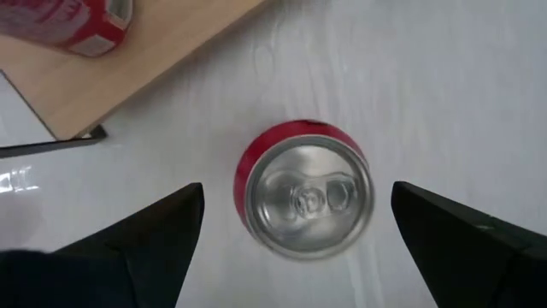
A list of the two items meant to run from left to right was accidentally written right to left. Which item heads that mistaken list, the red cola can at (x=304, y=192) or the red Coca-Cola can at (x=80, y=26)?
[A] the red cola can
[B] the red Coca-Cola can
A
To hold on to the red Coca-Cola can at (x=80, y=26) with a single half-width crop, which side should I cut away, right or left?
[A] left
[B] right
B
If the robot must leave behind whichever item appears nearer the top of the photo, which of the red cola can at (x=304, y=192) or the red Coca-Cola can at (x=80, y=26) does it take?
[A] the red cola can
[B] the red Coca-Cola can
A
